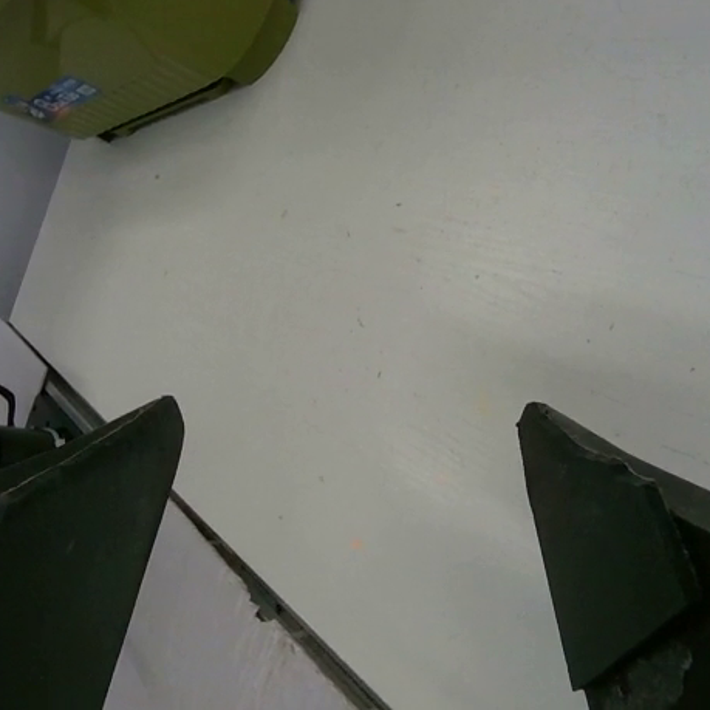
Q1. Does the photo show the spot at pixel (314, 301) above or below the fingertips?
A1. above

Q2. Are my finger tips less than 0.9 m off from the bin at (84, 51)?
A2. yes

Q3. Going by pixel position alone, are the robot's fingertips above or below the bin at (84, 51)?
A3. below

